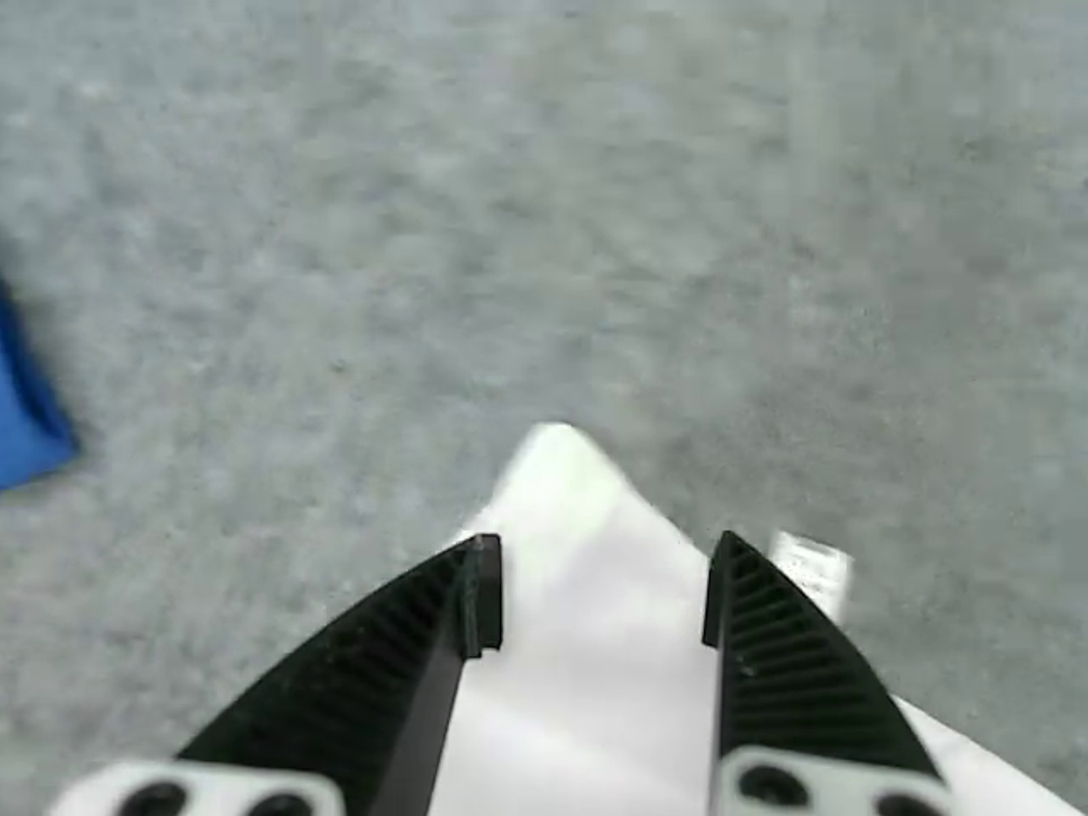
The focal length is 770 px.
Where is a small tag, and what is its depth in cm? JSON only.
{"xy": [810, 570], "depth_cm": 14.9}
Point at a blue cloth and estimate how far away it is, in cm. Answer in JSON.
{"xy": [26, 425], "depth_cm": 12.4}
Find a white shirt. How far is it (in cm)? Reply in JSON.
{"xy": [570, 493], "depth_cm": 14.1}
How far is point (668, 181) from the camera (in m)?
0.139
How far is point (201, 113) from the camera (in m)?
0.129
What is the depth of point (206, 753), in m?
0.078
